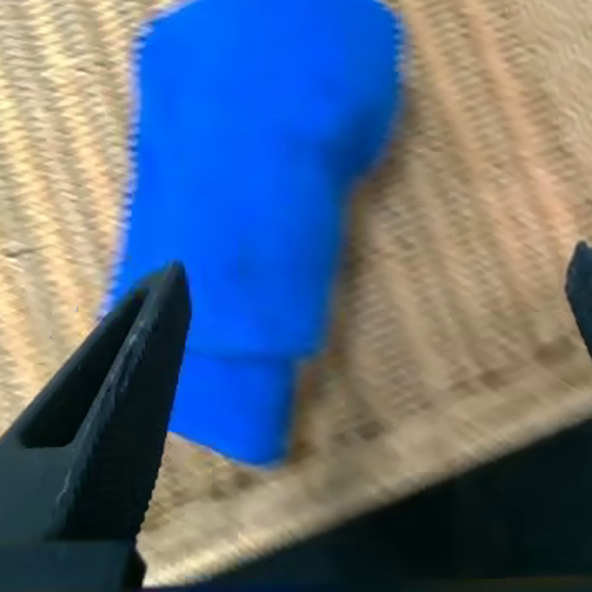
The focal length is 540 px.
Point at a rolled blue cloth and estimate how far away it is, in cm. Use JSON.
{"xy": [262, 175], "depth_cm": 20.1}
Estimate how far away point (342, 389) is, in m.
0.247
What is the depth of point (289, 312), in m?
0.205
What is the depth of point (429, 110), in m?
0.265
